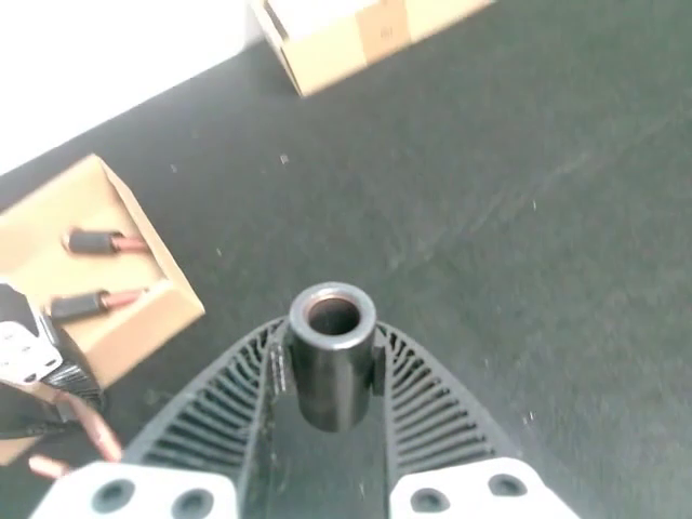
What depth would a depth sensor at the camera report for the black sleeve at x=330, y=373? In inches, please. Answer in a sentence.
Answer: The depth is 4.6 inches.
How far does the point at x=688, y=462 lie from the point of view of this shot? In inches, please. Tell me briefly.
Answer: 8.5 inches or so.
I'm trying to tell which is farther from the camera, the point at x=151, y=149 or the point at x=162, y=327. Tell me briefly.
Answer: Looks like the point at x=151, y=149.
How far does the point at x=508, y=489 lie from the point of view of this shot? In inches, please. Answer in a sentence.
Answer: The depth is 3.0 inches.
How far off is the point at x=162, y=327 from the black sleeve at x=330, y=373? In inches, please. Tell me briefly.
Answer: Somewhere around 8.7 inches.
Would you say the point at x=549, y=380 sits under 4.1 inches away from the camera?
Answer: no
